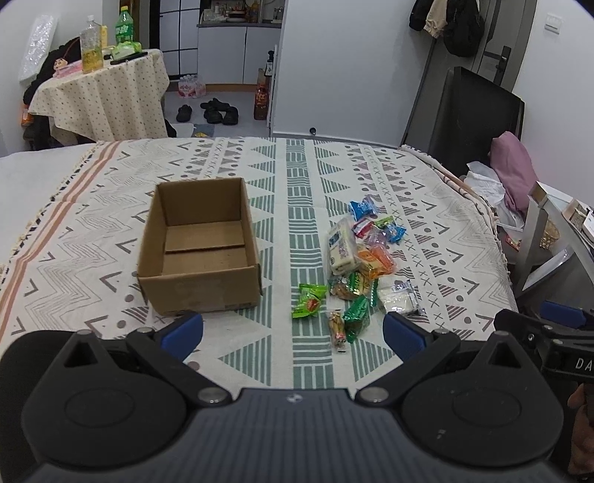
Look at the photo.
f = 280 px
How far is the spot at [368, 281] from where the picture was taken? Round it.
42 cm

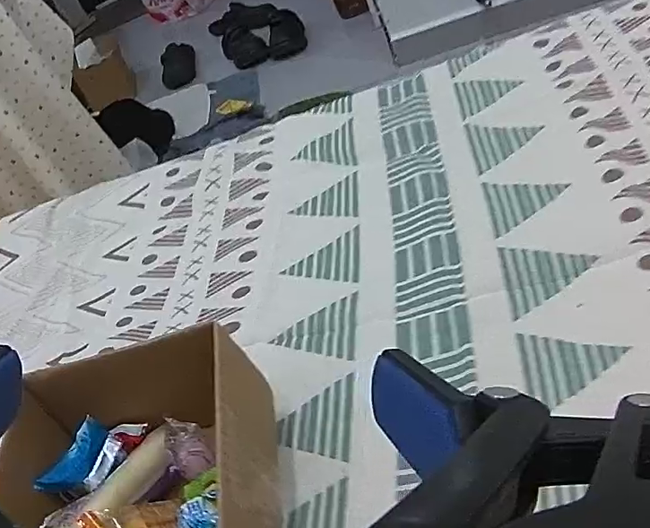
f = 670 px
How far is the spot at [388, 128] from where the picture was taken? Round it.
65 cm

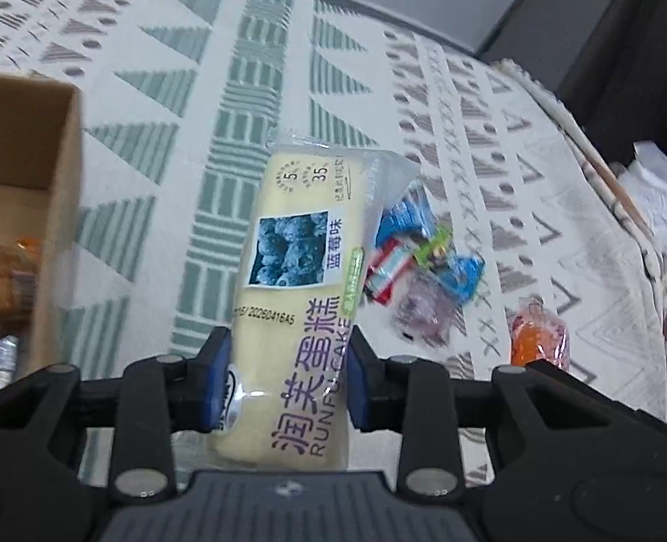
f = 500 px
How far is the spot at [0, 262] from where the picture was taken? Round it.
20 cm

